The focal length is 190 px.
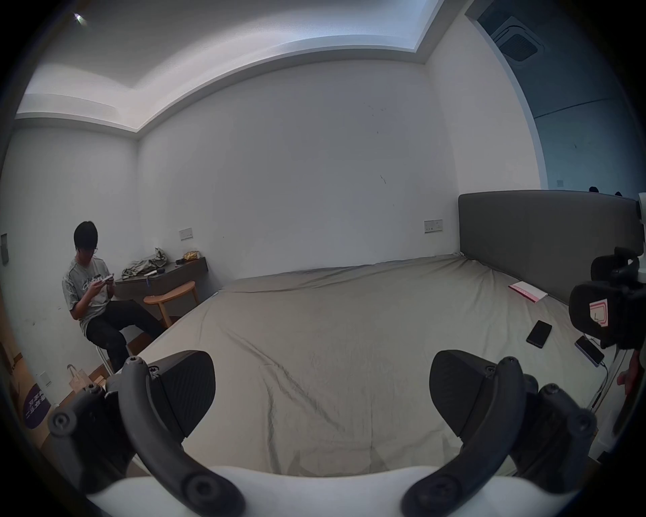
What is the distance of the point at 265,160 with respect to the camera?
1.341 metres

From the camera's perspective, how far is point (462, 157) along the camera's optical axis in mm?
1112

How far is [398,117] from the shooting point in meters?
1.186

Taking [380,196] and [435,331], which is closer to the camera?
[435,331]

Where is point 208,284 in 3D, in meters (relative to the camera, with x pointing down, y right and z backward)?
(0.246, -1.105, -1.627)

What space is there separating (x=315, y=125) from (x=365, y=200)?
2.366 ft

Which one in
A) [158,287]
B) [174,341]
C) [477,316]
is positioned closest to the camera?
[477,316]

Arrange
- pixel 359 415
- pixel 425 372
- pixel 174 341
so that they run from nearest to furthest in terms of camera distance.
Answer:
1. pixel 359 415
2. pixel 425 372
3. pixel 174 341

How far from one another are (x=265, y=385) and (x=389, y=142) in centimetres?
164.3

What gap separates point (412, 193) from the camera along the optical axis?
4.362 feet

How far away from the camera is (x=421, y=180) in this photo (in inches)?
51.11

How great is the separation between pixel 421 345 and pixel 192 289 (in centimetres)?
151.6

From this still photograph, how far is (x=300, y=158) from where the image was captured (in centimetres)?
132.5

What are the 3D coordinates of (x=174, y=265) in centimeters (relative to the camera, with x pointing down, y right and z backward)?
(5.2, -130.0, -135.0)

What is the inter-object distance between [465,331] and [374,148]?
1.336m

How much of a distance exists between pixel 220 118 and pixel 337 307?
1.845 meters

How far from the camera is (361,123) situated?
1.229 m

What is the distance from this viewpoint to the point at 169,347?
62.4 centimetres

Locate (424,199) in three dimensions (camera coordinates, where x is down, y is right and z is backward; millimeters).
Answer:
(-476, 795, -1330)

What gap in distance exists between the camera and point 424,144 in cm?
122.3

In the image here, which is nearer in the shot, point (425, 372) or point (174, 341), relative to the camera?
point (425, 372)

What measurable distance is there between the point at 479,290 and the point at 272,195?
1.503 metres
